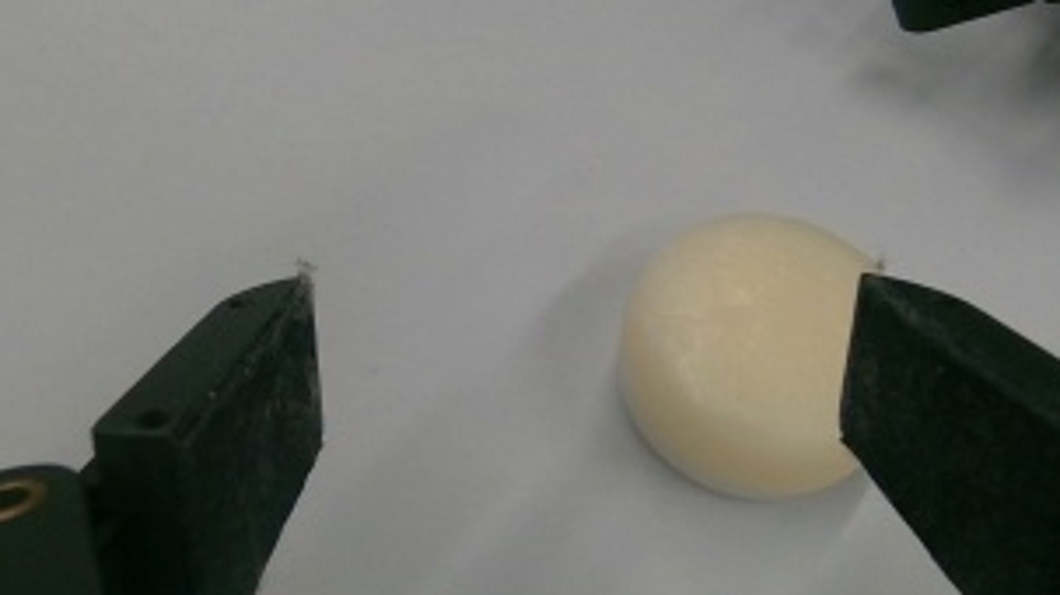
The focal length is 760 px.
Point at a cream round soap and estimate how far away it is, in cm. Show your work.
Location: (736, 323)
Endpoints: (730, 491), (754, 215)
Size in the image = √((754 − 730)² + (491 − 215)²) = 277 px
Physical size ≈ 6.6 cm
Depth = focal length × physical size / size in the image = 760 × 6.6 / 277 = 18.1 cm
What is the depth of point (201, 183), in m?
0.237
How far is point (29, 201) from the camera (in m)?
0.234
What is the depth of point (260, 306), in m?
0.090
